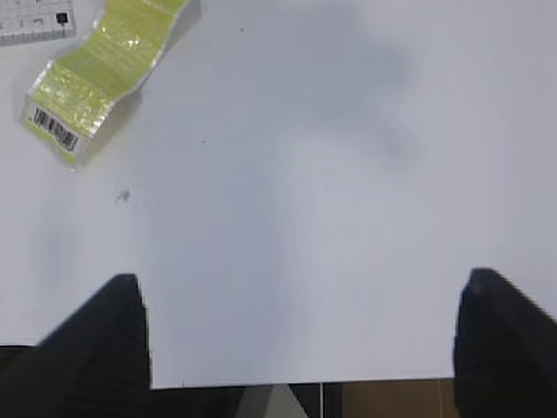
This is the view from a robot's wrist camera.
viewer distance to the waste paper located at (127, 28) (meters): 0.339
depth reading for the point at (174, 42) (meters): 0.343
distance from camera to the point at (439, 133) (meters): 0.336
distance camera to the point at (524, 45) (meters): 0.327
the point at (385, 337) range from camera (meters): 0.348
